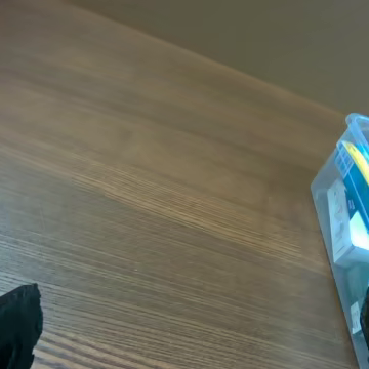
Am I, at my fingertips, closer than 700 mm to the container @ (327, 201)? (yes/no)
yes

